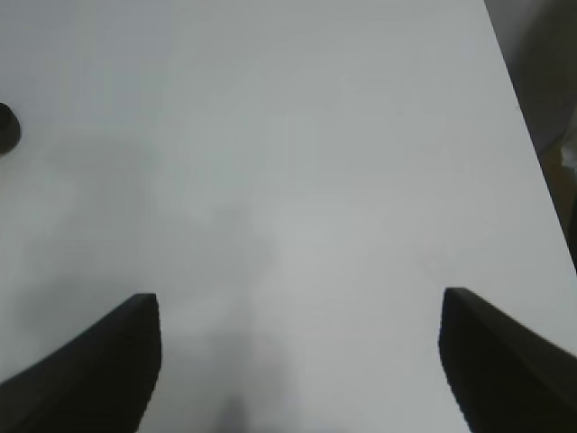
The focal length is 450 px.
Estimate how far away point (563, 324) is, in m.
0.357
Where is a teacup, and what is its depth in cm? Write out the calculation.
Location: (5, 128)
Endpoints: (10, 109), (10, 151)
Size in the image = 151 − 109 = 42 px
Real size ≈ 3.7 cm
Depth = focal length × real size ÷ size in the image = 450 × 3.7 ÷ 42 = 39.6 cm
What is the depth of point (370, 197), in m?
0.405
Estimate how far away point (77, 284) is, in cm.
36.4
